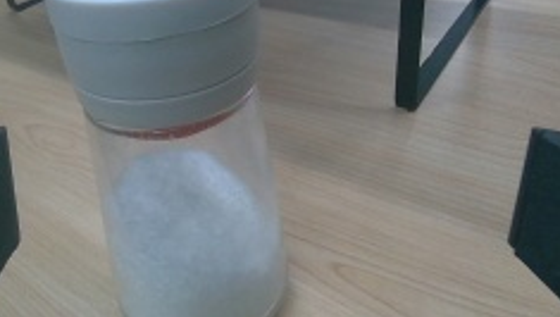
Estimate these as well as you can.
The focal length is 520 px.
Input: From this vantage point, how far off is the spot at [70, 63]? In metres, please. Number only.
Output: 0.130
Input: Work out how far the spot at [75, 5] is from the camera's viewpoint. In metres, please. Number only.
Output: 0.115
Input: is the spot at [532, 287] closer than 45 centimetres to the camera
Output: yes
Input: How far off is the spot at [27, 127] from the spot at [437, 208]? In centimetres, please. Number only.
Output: 25.5
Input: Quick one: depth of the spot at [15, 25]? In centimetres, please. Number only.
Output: 47.2
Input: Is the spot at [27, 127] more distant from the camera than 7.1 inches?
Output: yes
